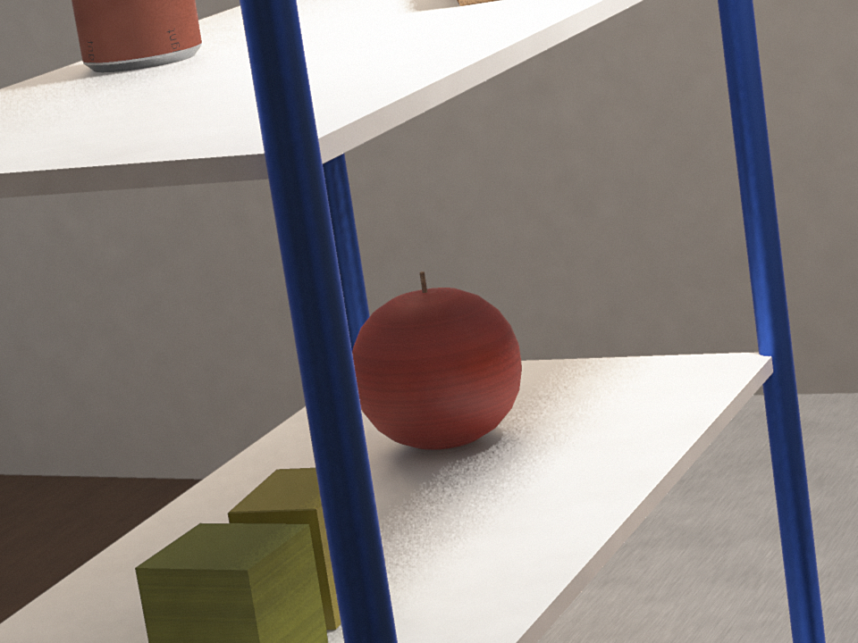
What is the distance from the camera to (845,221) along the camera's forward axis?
164.20 inches

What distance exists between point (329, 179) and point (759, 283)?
0.811ft

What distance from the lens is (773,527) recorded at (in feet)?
5.537

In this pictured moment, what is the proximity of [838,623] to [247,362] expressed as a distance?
3412mm

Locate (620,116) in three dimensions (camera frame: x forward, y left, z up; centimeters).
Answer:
(431.7, -34.1, 36.5)

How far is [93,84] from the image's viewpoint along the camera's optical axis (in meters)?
1.019

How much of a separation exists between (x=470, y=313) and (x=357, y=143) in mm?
357

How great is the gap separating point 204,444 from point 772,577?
135.36 inches

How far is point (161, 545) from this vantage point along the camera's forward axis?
1108mm

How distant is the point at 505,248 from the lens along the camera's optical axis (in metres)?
4.502

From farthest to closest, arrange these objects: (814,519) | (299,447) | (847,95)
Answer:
(847,95) > (814,519) > (299,447)

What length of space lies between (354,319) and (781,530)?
26.4 centimetres

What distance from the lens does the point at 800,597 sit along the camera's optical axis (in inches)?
51.20

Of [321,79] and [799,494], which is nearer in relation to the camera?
[321,79]

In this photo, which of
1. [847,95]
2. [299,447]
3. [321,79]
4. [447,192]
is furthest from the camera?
[447,192]

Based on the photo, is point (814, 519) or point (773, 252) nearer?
point (773, 252)

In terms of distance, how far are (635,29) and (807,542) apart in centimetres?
303.3

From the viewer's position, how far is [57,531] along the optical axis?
4779mm

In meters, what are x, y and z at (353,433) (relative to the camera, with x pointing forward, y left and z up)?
(0.785, 0.024, -0.036)

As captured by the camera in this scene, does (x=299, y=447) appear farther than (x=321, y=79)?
Yes

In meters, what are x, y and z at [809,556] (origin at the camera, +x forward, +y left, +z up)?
(1.296, -0.203, -0.126)

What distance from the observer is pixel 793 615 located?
1.307 metres

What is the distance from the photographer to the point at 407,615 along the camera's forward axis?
97.3 cm
